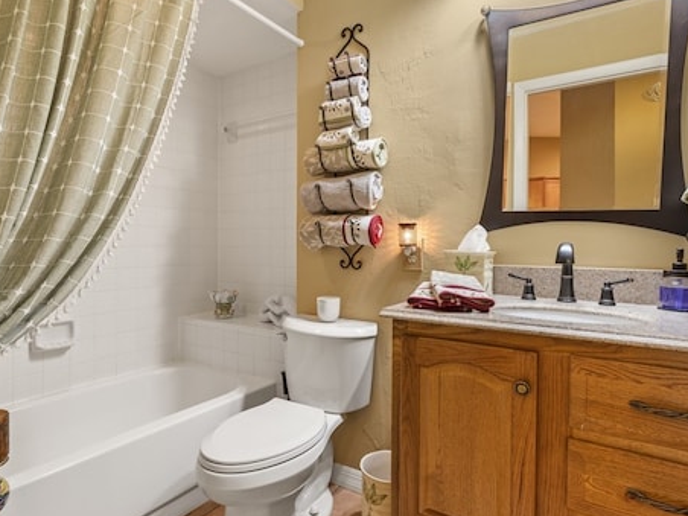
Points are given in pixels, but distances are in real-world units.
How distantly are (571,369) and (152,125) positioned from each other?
1.33 meters

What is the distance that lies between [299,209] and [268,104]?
0.86 m

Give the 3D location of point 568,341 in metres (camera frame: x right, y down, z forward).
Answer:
(0.53, 0.20, 0.97)

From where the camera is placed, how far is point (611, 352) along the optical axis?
0.92m

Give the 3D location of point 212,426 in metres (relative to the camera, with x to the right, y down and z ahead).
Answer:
(-0.58, 0.74, 1.75)

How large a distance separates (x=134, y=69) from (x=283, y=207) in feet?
4.25

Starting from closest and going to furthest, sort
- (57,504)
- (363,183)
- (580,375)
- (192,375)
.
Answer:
(580,375) < (57,504) < (363,183) < (192,375)

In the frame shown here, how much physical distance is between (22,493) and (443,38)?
7.14ft

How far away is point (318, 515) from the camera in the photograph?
1627mm

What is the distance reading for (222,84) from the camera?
8.92 feet

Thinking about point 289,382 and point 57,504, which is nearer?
point 57,504

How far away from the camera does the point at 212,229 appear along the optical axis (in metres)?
2.73

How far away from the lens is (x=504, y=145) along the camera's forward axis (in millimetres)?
1551

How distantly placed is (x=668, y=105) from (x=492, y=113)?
540 mm

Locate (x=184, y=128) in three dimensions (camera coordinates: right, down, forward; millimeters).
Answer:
(-1004, -812, 2523)

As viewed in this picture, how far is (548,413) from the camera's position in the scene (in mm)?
993

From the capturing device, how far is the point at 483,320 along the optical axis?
109cm

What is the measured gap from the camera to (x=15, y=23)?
3.15ft

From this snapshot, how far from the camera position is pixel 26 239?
1.03m

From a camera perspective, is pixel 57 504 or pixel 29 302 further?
pixel 57 504

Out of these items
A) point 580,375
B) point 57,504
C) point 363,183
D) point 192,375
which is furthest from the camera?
point 192,375

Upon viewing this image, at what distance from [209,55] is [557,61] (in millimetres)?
1906
